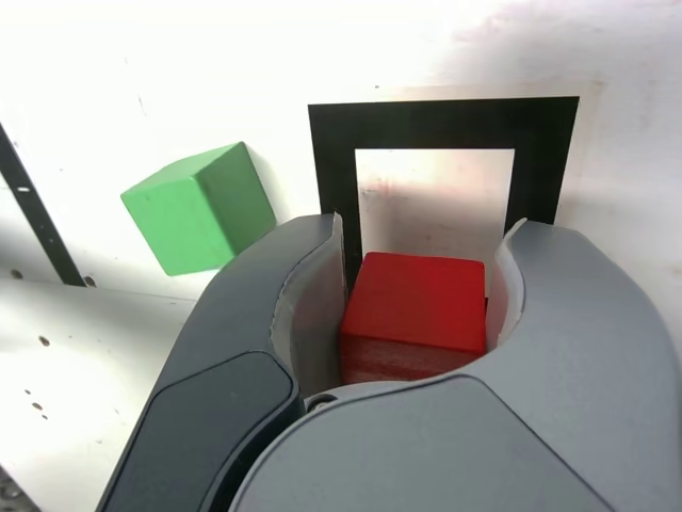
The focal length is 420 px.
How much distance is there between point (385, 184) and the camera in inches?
6.92

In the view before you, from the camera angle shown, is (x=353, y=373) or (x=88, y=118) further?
(x=88, y=118)

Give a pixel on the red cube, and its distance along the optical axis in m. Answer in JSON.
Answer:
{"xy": [418, 313], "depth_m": 0.120}

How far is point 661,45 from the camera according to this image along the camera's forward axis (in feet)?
0.42

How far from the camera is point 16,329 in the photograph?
0.33 metres

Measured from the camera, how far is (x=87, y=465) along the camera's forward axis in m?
0.45

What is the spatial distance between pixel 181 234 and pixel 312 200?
0.06 meters

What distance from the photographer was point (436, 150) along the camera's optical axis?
0.16 meters

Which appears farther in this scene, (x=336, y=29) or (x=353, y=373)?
(x=336, y=29)

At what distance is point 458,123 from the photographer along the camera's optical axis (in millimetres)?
155

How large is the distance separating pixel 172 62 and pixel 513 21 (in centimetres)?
13.2

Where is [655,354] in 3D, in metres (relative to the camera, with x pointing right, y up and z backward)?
(0.049, -0.015, -0.064)

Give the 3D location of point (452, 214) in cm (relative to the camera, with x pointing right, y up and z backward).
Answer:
(4.8, 1.8, -17.5)

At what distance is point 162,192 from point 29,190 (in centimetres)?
13.5

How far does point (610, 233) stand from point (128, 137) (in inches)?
8.49

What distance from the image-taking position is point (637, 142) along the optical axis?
5.60 inches

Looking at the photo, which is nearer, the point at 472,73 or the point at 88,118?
the point at 472,73

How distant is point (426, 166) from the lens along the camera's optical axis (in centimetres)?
16.7
